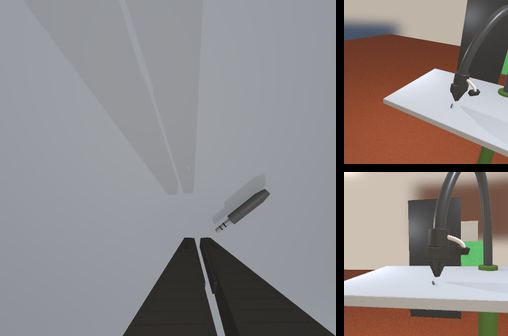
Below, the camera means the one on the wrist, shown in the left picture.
### quick check: the plug at (244, 209) left or right of the tool tip
right

### on the wrist cam picture how far up or down is the plug at (244, 209) from where the fingers aim
Round it.
up by 2 cm

### What's the forward offset of the plug at (244, 209) from the fingertips along the tool axis? Round it.
1 cm

